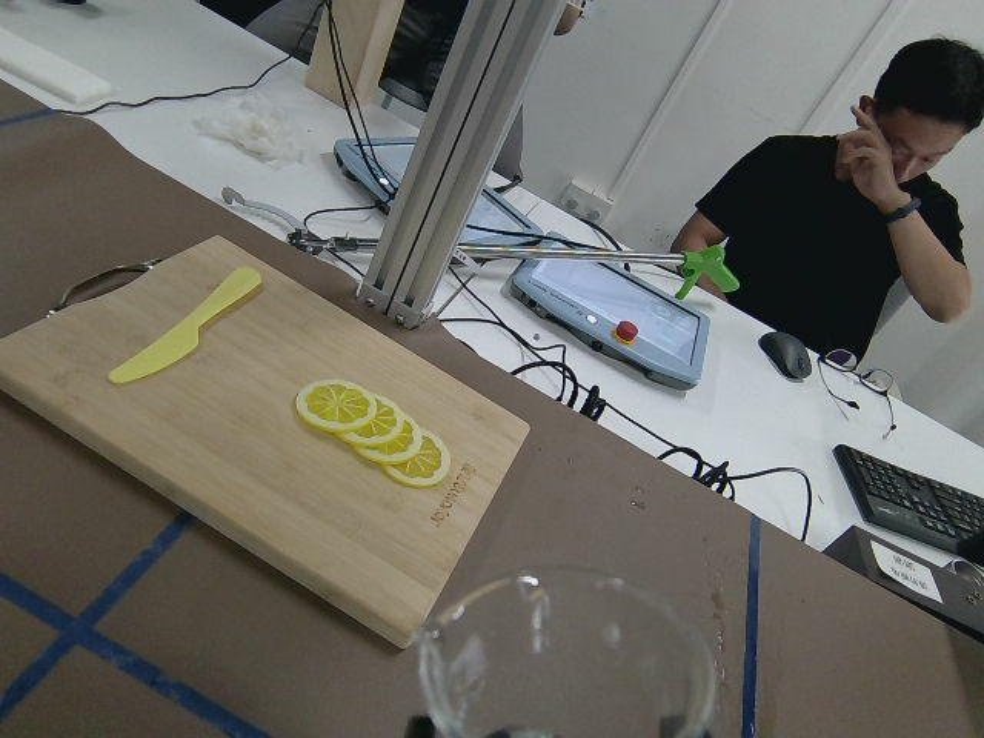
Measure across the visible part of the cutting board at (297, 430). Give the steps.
True span ≈ 32.4 cm
Edges: (91, 300), (468, 538)
Span in the image = √((468 − 91)² + (538 − 300)²) = 446 px
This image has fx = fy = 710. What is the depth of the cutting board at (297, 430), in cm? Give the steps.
Depth = focal length × true span / span in the image = 710 × 32.4 / 446 = 51.6 cm
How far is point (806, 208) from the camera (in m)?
1.480
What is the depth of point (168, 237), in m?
0.634
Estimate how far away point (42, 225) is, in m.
0.582
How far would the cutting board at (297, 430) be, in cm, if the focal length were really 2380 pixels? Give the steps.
Depth = focal length × true span / span in the image = 2380 × 32.4 / 446 = 172.9 cm
